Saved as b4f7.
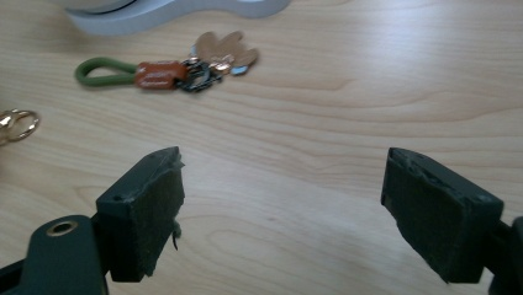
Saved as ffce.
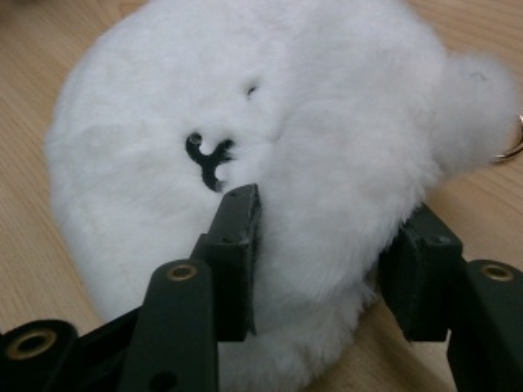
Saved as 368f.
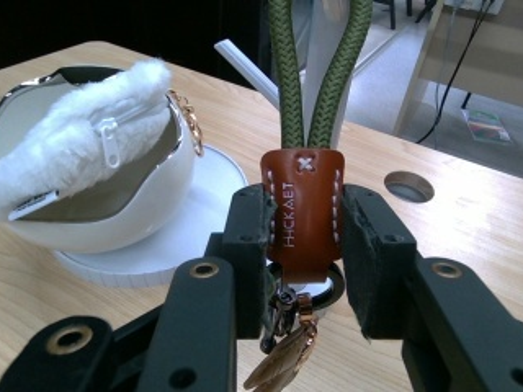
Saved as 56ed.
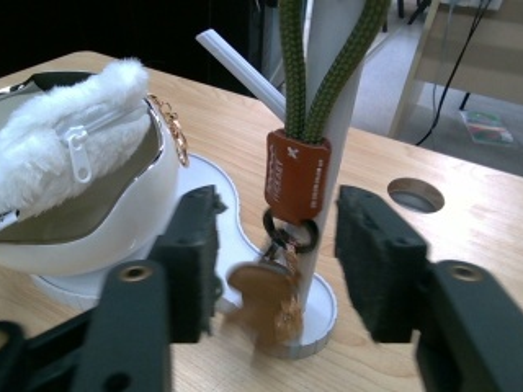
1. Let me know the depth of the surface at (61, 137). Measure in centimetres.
15.1 centimetres
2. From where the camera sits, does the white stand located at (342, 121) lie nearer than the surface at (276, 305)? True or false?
true
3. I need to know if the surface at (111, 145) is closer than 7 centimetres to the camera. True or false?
false
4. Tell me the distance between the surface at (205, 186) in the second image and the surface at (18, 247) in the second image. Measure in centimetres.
8.2 centimetres
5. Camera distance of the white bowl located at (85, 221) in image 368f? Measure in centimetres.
20.6 centimetres
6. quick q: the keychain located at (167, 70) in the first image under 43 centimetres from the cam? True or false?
true
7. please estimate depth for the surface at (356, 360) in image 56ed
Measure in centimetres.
21.1 centimetres
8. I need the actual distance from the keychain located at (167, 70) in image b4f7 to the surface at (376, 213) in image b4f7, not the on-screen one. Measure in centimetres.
17.3 centimetres
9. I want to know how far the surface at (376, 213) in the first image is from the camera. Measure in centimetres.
14.0 centimetres
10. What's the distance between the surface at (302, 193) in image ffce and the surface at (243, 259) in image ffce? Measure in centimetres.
2.4 centimetres
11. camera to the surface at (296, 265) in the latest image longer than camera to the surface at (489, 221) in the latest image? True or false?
false
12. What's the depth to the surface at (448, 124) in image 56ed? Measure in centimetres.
175.0 centimetres
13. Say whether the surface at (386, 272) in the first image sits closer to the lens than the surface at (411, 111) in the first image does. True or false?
true
